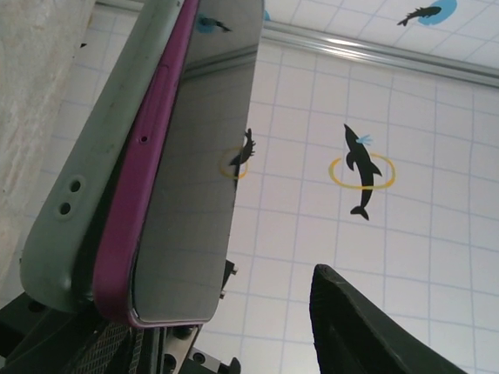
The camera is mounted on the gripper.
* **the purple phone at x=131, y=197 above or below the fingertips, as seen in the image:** above
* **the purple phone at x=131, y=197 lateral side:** left
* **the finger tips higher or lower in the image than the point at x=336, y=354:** higher
